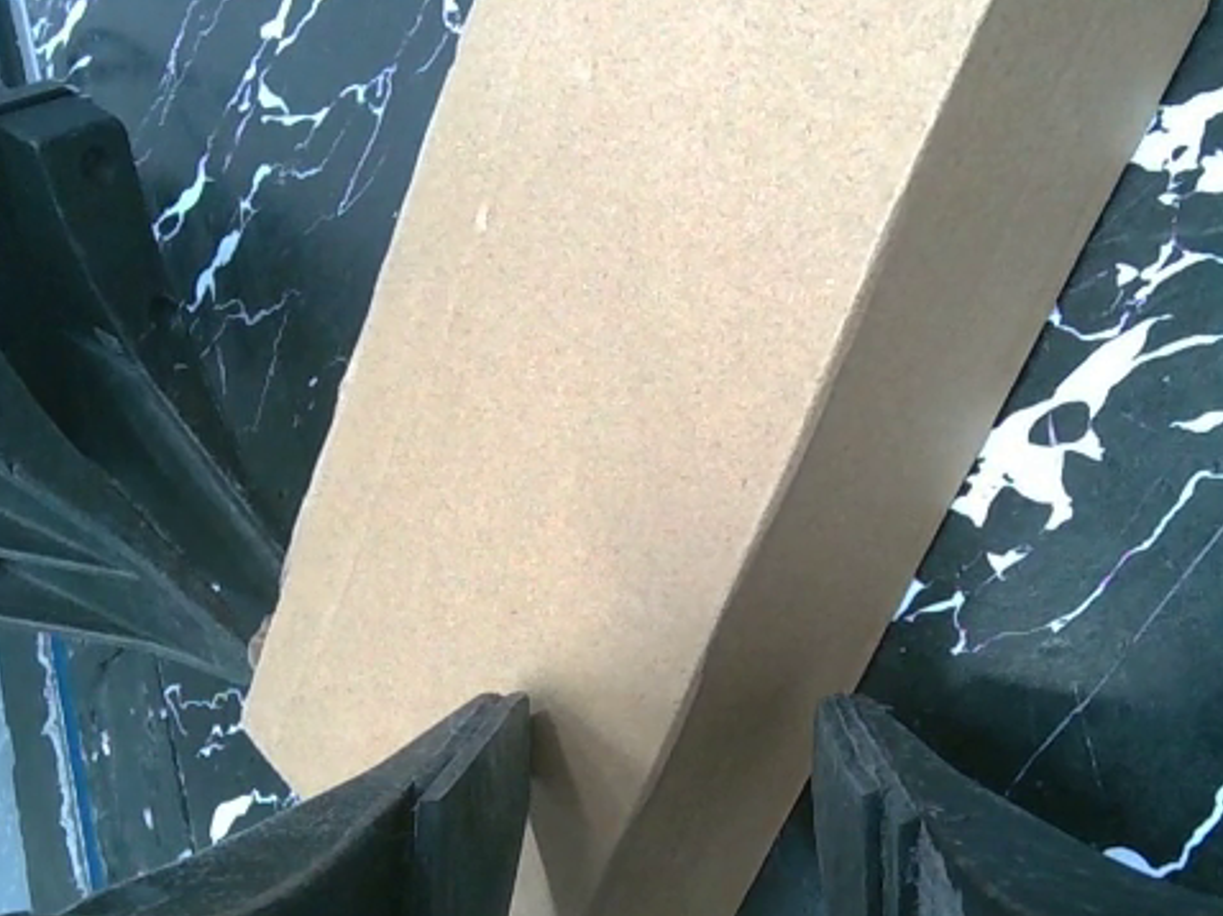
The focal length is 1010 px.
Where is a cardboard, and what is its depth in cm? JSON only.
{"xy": [735, 246], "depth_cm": 12.9}
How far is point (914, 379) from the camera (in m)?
0.137
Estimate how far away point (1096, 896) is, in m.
0.071
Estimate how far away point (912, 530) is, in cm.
15.9
